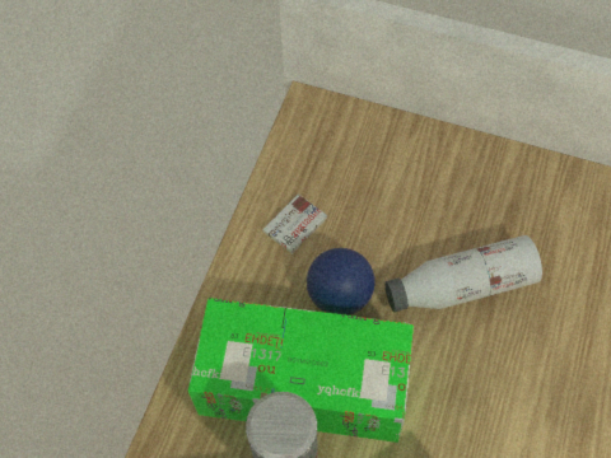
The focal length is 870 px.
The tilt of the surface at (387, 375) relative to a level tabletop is 0 degrees.
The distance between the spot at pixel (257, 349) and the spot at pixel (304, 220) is 0.177 m.
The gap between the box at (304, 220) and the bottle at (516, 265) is 0.096 m.
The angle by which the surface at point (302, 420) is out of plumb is 90 degrees.
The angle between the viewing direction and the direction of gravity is 28 degrees.
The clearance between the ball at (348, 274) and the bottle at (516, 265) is 0.010 m.
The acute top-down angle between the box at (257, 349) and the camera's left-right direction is 8 degrees.
